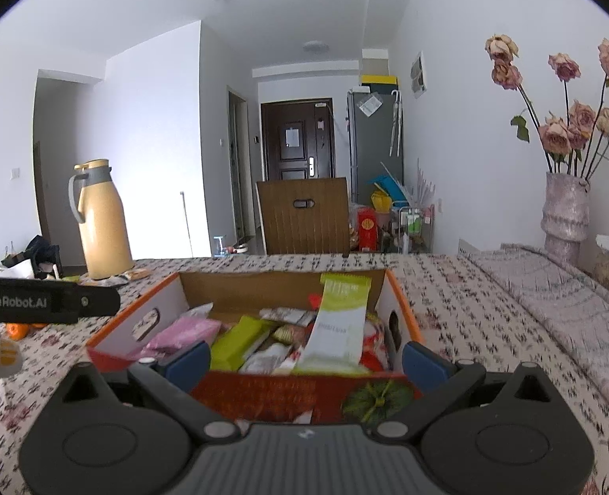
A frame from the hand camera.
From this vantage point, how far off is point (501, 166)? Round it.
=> 97 centimetres.
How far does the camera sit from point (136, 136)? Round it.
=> 264 centimetres.
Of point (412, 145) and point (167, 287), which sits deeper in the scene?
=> Point (412, 145).
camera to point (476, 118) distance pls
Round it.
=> 114 centimetres.
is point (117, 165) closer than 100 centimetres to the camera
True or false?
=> False.
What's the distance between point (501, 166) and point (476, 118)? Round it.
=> 33 centimetres.
